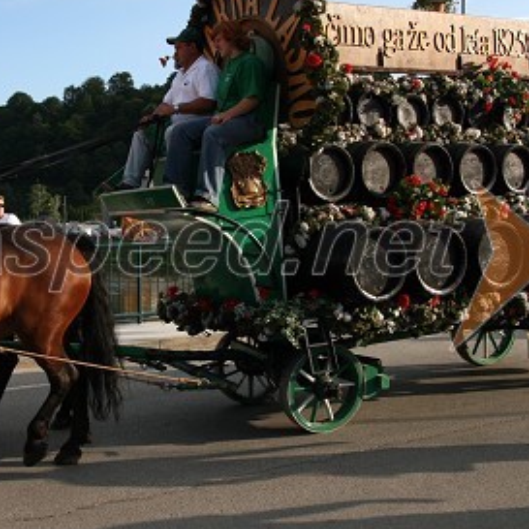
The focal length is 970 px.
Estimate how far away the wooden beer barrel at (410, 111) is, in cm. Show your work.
Endpoints: (392, 110), (428, 110)
Physical size ≈ 28.9 cm
Size in the image = 428 - 392 = 36 px
Depth = focal length · physical size / size in the image = 970 · 28.9 / 36 = 778.7 cm
